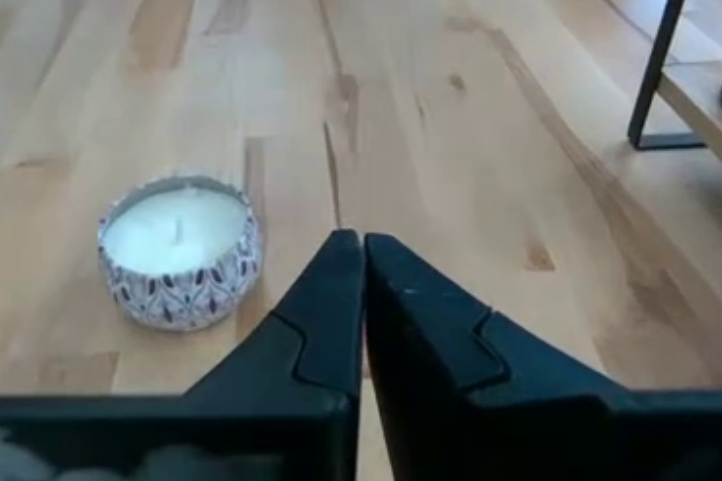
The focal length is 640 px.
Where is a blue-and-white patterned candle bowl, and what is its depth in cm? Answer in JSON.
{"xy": [180, 229], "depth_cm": 25.2}
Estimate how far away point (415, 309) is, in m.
0.076
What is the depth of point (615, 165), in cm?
32.0
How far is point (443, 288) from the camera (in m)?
0.082
